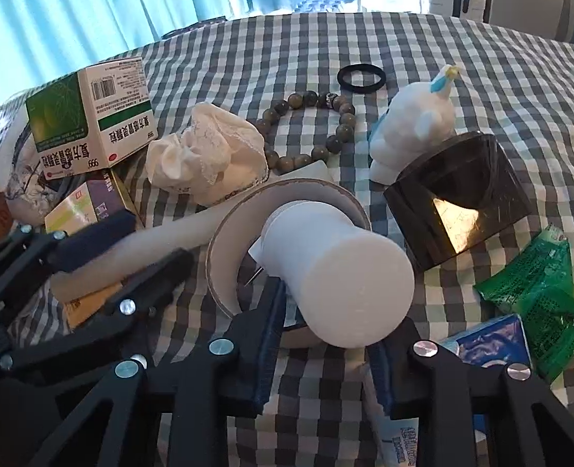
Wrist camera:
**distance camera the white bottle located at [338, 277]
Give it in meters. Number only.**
0.080

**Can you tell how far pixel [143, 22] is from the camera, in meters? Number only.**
1.019

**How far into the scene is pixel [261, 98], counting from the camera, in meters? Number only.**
0.239

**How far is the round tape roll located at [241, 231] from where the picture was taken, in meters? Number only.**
0.161

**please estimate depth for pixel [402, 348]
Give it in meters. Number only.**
0.081

